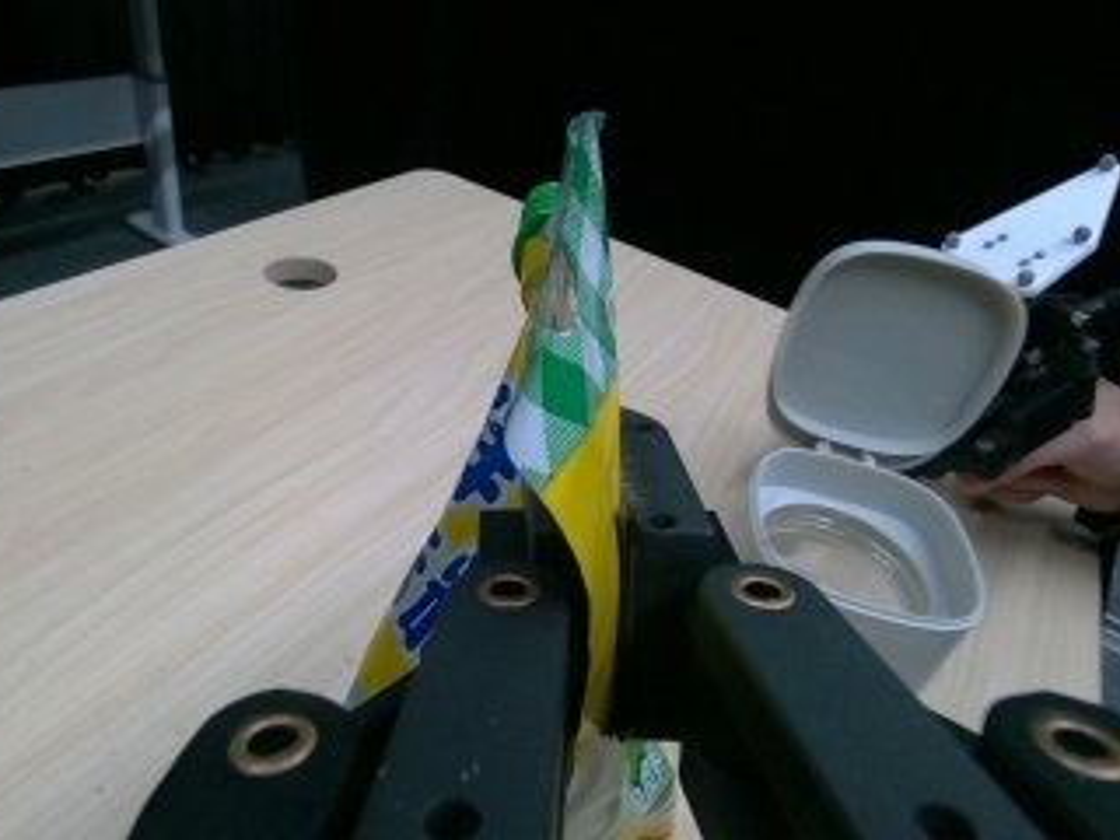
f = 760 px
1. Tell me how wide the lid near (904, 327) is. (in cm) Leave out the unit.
7.7
